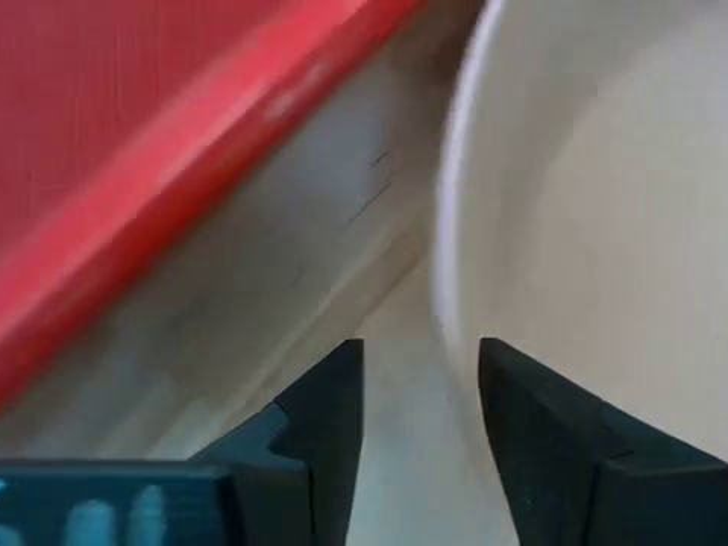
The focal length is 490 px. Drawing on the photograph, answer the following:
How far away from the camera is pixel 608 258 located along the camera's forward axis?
149 millimetres

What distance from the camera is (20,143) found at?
0.10 meters

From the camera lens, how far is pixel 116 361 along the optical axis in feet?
0.38

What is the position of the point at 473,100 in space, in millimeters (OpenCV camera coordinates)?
(24, -38, 106)

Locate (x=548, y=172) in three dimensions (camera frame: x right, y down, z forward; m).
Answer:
(0.054, -0.030, 0.142)

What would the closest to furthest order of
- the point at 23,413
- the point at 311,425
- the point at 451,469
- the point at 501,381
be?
the point at 311,425
the point at 501,381
the point at 23,413
the point at 451,469

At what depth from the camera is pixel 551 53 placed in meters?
0.13

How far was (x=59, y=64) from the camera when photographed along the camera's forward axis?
0.10 m

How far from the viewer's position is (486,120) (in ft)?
0.38

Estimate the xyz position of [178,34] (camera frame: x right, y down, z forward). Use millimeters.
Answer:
(-40, -52, 108)

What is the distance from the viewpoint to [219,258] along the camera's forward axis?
0.367 ft

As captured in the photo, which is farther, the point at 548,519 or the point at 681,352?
the point at 681,352

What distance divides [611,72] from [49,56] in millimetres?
149

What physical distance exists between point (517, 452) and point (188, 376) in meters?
0.08

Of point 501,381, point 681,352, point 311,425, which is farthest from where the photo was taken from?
point 681,352

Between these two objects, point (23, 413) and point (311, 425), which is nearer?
point (311, 425)

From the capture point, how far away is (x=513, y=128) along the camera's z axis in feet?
0.43

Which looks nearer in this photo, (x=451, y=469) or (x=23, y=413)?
(x=23, y=413)

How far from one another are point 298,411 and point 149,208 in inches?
2.02

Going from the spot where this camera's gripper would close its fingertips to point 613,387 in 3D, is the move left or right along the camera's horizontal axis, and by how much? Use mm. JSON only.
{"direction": "right", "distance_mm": 61}

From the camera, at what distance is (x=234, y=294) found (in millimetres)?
114

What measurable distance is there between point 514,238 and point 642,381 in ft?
0.21

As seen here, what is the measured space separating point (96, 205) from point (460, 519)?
0.388ft

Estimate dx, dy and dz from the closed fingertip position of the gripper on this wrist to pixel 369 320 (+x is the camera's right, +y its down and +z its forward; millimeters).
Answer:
(-13, -8, 15)

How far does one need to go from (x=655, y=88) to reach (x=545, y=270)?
0.07 metres

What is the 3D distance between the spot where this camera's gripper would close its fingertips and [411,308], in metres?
0.02

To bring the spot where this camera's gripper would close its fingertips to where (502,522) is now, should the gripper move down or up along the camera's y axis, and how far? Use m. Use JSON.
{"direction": "down", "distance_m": 0.051}
